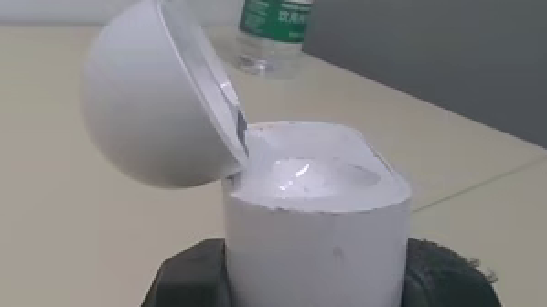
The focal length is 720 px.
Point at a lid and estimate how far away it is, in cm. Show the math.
Pixel: (161, 108)
Opposite edges: (119, 15), (194, 185)
Apparent span = √((194 − 119)² + (185 − 15)²) = 186 px
Actual span ≈ 2.0 cm
Distance = focal length × actual span ÷ apparent span = 720 × 2.0 ÷ 186 = 7.7 cm
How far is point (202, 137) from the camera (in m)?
0.077
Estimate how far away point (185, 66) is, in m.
0.074
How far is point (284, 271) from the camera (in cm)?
7.4
